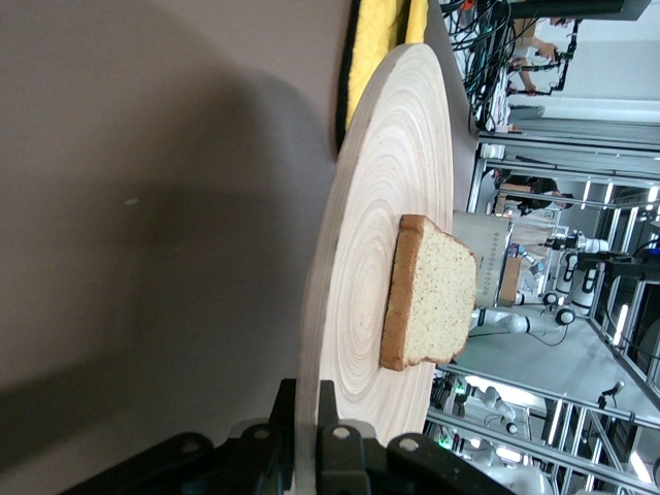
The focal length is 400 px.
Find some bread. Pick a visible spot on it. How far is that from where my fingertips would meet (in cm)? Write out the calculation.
Where the fingertips would meet: at (308, 403), depth ~ 16.4 cm
Bread: at (434, 272), depth ~ 32.1 cm
Ahead = object depth - fingertip depth = 32.1 - 16.4 = 15.7 cm
Right of the fingertips ~ 9.2 cm
Down from the fingertips ~ -4.6 cm
Total distance = sqrt(ahead**2 + right**2 + down**2) = sqrt(15.7**2 + 9.2**2 + (-4.6)**2) = 18.8 cm
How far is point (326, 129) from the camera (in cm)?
35.8
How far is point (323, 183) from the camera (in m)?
0.370
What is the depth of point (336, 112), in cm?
36.9
